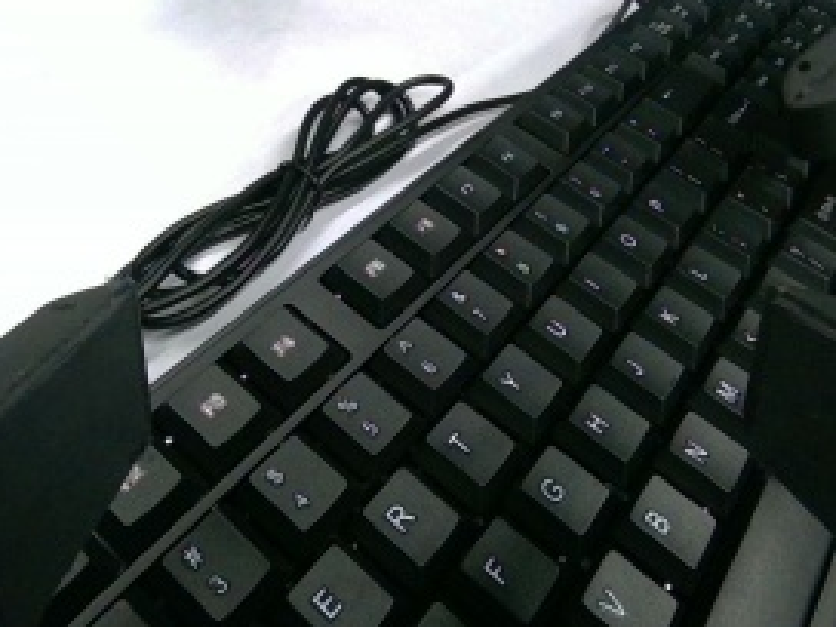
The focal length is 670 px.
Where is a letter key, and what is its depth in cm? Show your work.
Location: (505, 407)
Edges: (486, 369), (544, 410)
Apparent size = √((544 - 486)² + (410 - 369)²) = 71 px
Real size ≈ 1.4 cm
Depth = focal length · real size / apparent size = 670 · 1.4 / 71 = 13.2 cm
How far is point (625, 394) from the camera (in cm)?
14.4
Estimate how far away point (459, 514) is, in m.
0.122
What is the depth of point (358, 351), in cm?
14.4
